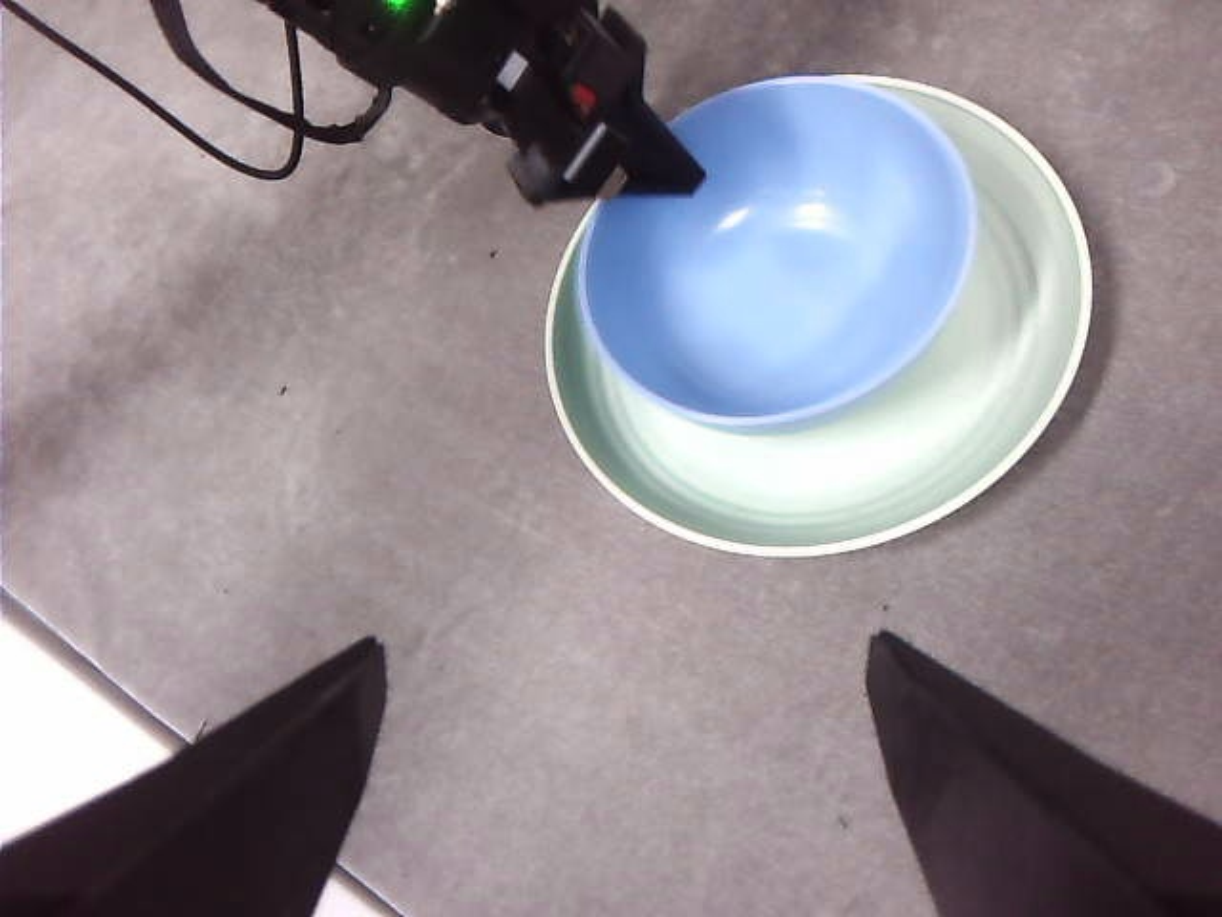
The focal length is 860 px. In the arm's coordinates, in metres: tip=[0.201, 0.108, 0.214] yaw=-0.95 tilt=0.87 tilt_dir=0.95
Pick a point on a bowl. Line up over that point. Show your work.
Bowl: pixel (783, 268)
Spot straight below the gripper: (830, 775)
Error right in the image: about 0.002 m
Error up in the image: about 0.195 m
Image right, in the arm's axes = (cos(yaw), sin(yaw)) = (cos(-0.95), sin(-0.95)) = (0.582, -0.813)
Image up, in the arm's axes = (-sin(yaw), cos(yaw)) = (0.813, 0.582)
Move = error right * image right + error up * image up = 0.002 * (0.582, -0.813) + 0.195 * (0.813, 0.582) = (0.160, 0.112) m
Target = tip + move = (0.201, 0.108) + (0.160, 0.112) = (0.361, 0.220) m
Distance to move = sqrt(0.160^2 + 0.112^2) = 0.195 m
Lined up to begin with (within 0.02 m)? 0.195 >= 0.02, so no
